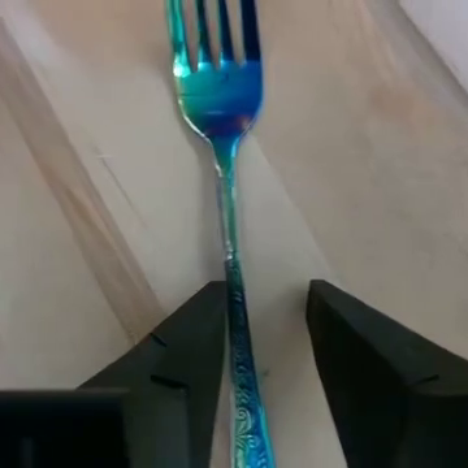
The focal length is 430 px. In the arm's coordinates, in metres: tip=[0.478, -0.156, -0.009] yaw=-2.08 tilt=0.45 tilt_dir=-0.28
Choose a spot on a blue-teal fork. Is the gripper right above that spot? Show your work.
Blue-teal fork: at (217, 89)
Where the gripper would land: (279, 305)
Gap right in the image ≈ -0.013 m
Gap up in the image ≈ 0.050 m
Image right, in the arm's axes = (cos(yaw), sin(yaw)) = (cos(-2.08), sin(-2.08)) = (-0.487, -0.873)
Image up, in the arm's axes = (-sin(yaw), cos(yaw)) = (0.873, -0.487)
Move = gap right × image right + gap up × image up = -0.013 × (-0.487, -0.873) + 0.050 × (0.873, -0.487) = (0.050, -0.013) m
New position = tip + move = (0.478, -0.156) + (0.050, -0.013) = (0.528, -0.169) m
Distance to move = √(0.050² + (-0.013)²) = 0.052 m
Lined up (within 0.02 m)? 0.052 ≥ 0.02, so no
